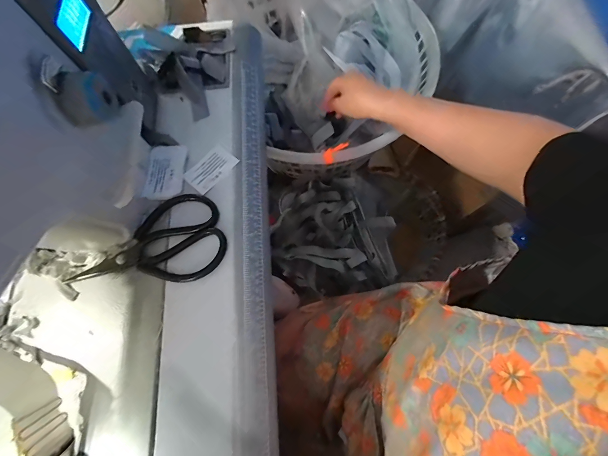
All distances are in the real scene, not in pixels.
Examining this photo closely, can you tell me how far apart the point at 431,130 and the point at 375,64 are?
0.793ft

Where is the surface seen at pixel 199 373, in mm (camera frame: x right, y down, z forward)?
(-135, 188, 354)

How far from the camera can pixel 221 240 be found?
0.323 meters

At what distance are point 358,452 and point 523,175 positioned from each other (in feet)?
1.341

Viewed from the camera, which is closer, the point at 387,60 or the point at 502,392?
the point at 502,392

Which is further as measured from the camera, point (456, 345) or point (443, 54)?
point (443, 54)

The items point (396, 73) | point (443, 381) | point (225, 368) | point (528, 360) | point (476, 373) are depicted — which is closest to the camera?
point (528, 360)

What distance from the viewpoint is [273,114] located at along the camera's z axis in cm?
51.9

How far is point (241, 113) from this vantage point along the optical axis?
0.382 m

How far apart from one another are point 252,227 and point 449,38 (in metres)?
0.624

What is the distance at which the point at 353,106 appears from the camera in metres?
0.428

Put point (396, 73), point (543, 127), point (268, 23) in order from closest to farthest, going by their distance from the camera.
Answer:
point (543, 127) → point (396, 73) → point (268, 23)

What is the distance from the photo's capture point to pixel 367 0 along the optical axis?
1.548ft

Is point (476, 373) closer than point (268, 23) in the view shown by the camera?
Yes

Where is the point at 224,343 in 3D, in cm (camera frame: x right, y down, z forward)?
(-11.5, 16.8, 39.8)

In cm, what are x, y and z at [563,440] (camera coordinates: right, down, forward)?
(14.2, 11.7, 15.0)

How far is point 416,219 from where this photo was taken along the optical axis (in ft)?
3.159

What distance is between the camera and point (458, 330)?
8.79 inches

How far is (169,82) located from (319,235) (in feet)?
1.447

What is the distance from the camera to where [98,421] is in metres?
0.283

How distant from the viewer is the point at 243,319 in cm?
30.5

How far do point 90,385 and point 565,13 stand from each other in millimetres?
814

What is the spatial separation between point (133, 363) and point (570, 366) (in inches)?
14.58
